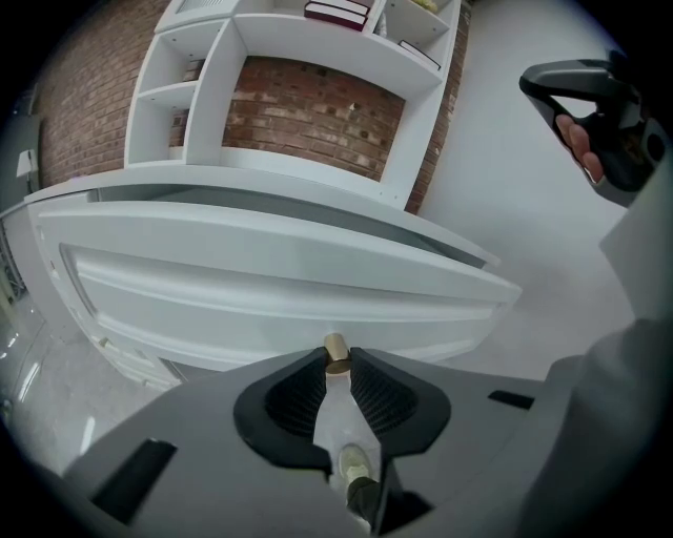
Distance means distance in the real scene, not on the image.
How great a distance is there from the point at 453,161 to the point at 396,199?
47.3 cm

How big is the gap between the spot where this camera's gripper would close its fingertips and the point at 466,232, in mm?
753

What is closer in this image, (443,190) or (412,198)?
(443,190)

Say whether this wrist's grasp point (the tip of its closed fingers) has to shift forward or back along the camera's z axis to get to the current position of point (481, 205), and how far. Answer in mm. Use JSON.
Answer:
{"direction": "forward", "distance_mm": 393}

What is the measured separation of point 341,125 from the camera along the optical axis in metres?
0.56

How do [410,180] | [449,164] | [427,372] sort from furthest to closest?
[449,164] → [410,180] → [427,372]

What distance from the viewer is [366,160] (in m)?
0.66

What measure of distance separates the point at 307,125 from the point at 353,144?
0.727 ft

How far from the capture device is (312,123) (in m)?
0.54

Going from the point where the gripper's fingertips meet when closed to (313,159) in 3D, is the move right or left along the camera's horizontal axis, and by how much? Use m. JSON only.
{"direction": "left", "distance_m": 0.116}

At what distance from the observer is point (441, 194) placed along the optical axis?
2.282 feet

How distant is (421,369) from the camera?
0.230ft

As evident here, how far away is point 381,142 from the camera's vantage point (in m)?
0.62

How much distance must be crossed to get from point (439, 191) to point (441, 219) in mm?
158

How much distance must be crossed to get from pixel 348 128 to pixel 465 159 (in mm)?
570

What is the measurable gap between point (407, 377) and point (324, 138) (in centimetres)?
81.9

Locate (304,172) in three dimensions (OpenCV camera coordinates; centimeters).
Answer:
(-13.5, -39.1, 57.4)

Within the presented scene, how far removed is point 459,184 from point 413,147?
13.50 inches

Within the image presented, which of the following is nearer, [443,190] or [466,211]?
[466,211]

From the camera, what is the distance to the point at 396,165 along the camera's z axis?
1.806 ft

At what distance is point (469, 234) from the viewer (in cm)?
56.0

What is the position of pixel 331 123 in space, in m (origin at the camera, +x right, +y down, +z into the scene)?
(-0.027, -0.640, 0.548)

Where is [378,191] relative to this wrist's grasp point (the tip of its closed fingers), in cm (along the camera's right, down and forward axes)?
(17.4, -40.9, 55.9)

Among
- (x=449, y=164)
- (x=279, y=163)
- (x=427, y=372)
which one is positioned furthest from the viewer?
(x=449, y=164)

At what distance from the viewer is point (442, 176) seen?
0.68 meters

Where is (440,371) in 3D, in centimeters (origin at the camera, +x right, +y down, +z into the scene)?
(5.3, 5.3, 6.5)

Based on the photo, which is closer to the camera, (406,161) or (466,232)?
(406,161)
